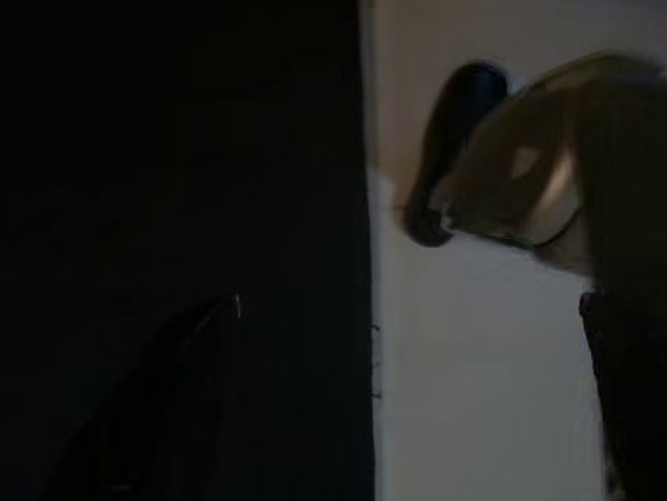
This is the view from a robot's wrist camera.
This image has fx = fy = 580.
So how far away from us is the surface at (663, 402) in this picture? The surface at (663, 402) has a depth from the camera of 7.5 cm.
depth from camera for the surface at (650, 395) The range from the camera to the surface at (650, 395) is 7.8 cm.
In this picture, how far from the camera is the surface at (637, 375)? In this image, the depth of the surface at (637, 375) is roughly 8.2 cm.
